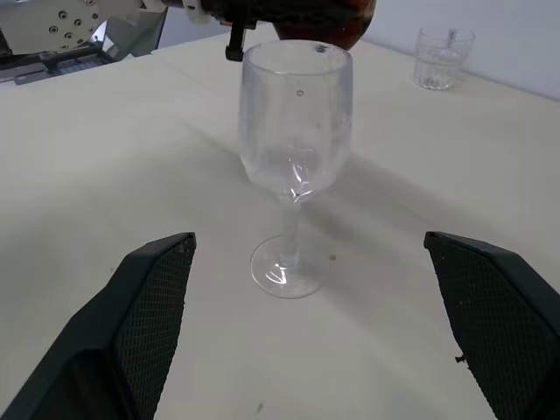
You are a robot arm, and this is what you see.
Question: Looking at the picture, what's the actual width of the short tumbler?
A: 7.4 centimeters
B: 3.6 centimeters
Answer: A

